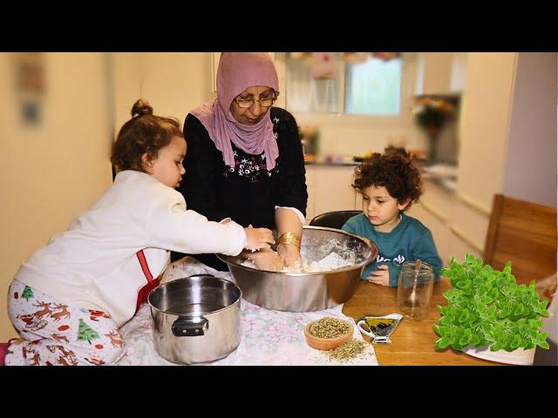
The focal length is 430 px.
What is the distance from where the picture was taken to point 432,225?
141 centimetres

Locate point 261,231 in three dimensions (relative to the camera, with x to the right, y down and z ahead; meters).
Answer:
(-0.04, 0.05, 0.95)

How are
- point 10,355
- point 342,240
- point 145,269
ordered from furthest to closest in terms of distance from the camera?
1. point 342,240
2. point 145,269
3. point 10,355

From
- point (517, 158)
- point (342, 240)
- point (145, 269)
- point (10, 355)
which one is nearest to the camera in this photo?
point (10, 355)

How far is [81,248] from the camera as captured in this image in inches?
32.9

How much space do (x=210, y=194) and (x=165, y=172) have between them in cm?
20

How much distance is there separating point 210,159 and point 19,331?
0.56 metres

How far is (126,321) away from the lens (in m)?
0.84

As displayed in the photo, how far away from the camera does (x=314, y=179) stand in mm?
1266

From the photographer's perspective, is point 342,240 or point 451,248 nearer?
point 342,240

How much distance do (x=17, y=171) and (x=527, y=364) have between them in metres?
1.18

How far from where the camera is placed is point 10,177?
1073mm

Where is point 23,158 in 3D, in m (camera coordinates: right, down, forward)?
(-0.64, -0.12, 1.06)

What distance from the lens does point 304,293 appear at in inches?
32.4

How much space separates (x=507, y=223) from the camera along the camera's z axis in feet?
4.42

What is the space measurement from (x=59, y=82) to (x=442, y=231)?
1.22 metres

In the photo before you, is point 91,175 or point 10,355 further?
point 91,175

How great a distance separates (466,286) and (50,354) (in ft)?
2.33

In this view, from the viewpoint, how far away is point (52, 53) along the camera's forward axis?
87cm

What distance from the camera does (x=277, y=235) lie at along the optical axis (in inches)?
42.0

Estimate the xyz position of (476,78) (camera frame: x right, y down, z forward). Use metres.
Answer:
(0.58, -0.38, 1.25)

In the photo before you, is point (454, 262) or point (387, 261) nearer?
point (454, 262)

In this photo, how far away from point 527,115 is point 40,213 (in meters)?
1.47
